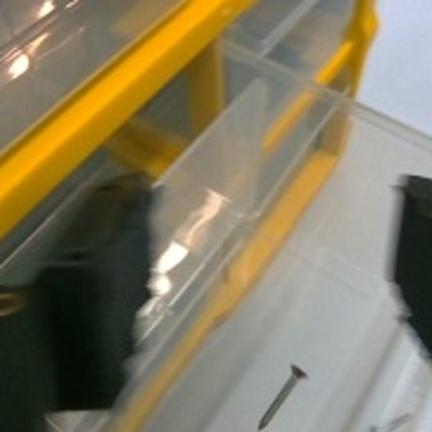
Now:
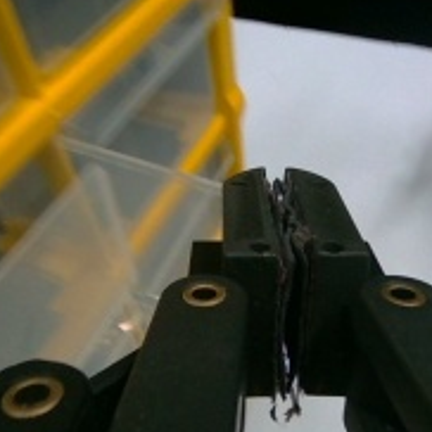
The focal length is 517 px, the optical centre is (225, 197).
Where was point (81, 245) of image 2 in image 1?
[224, 163]
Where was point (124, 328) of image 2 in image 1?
[226, 249]
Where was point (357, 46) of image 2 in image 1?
out of view
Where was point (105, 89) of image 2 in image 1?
out of view
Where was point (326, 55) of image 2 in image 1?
out of view
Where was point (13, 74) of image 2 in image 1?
out of view
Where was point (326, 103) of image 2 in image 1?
out of view
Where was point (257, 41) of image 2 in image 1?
out of view
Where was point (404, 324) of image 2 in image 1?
on the gripper
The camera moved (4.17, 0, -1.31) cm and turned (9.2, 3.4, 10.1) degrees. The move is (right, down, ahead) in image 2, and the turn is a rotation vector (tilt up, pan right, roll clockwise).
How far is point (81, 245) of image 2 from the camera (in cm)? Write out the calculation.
In image 1: (224, 163)
Lens distortion: small
Corrected for the turn = (224, 163) rotated by (-9.2, -3.4, -10.1) degrees = (195, 249)
Shift in x = 195 - 81 = 114 px
Pixels from centre = 195 - 225 = -30 px
Depth = (focal length * move right - pixels from centre * move ahead) / shift = (517 * 4.17 - (-30) * (-1.31)) / 114 = (2155.89 - 39.3) / 114 = 2116.59 / 114 = 18.6 cm
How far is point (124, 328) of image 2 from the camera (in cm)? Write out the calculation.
In image 1: (226, 249)
Lens distortion: small
Corrected for the turn = (226, 249) rotated by (-9.2, -3.4, -10.1) degrees = (212, 336)
Shift in x = 212 - 124 = 88 px
Pixels from centre = 212 - 225 = -13 px
Depth = (focal length * move right - pixels from centre * move ahead) / shift = (517 * 4.17 - (-13) * (-1.31)) / 88 = (2155.89 - 17.03) / 88 = 2138.86 / 88 = 24.3 cm
